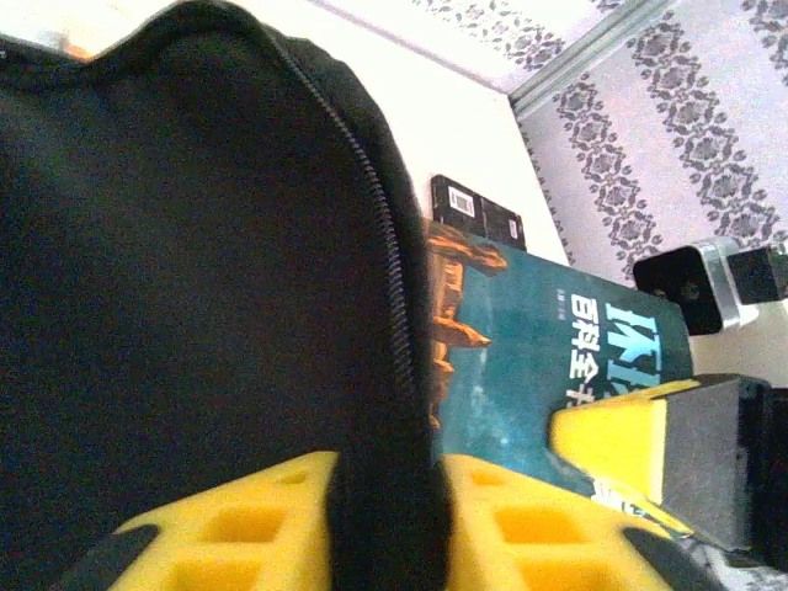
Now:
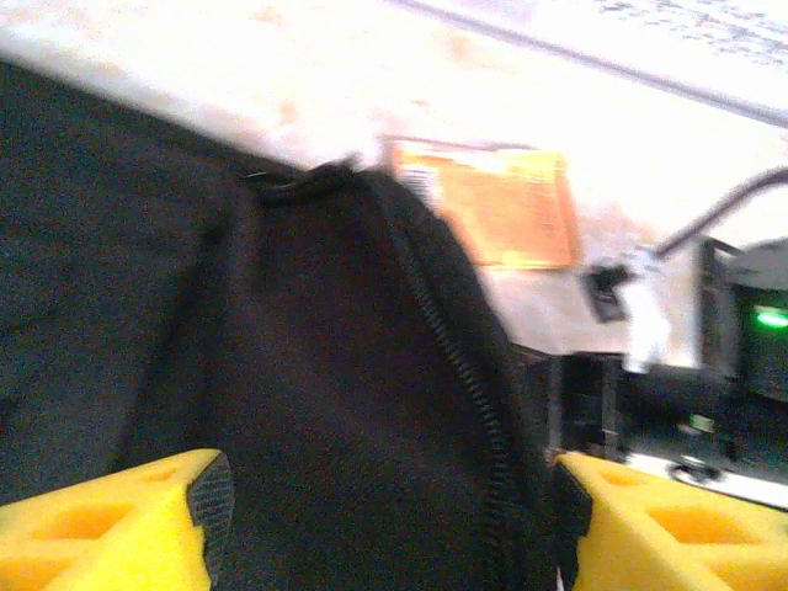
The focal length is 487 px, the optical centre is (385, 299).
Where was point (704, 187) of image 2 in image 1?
[433, 132]
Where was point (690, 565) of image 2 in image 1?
on the gripper
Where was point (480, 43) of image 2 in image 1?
out of view
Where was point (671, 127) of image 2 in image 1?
[400, 75]
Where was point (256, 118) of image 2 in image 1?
out of view
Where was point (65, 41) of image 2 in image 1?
out of view
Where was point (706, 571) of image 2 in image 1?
on the gripper
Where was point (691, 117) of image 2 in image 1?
[417, 69]
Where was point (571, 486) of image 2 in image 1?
on the gripper
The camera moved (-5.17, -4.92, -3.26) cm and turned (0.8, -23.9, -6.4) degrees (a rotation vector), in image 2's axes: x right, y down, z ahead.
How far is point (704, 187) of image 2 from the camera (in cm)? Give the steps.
In image 1: (433, 132)
Lens distortion: small
Without the rotation = (433, 132) rotated by (-0.8, 23.9, 6.4) degrees = (682, 135)
Parallax in y = 135 - 187 = -52 px
Pixels from centre = 135 - 299 = -164 px
Depth = (focal length * move down - pixels from centre * move ahead) / parallax = (487 * (-4.92) - (-164) * (-3.26)) / (-52) = (-2396.04 - 534.64) / (-52) = -2930.68 / (-52) = 56.4 cm
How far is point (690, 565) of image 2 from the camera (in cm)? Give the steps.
In image 1: it moves with the camera, so can't triangulate
Depth ~ 5.6 cm
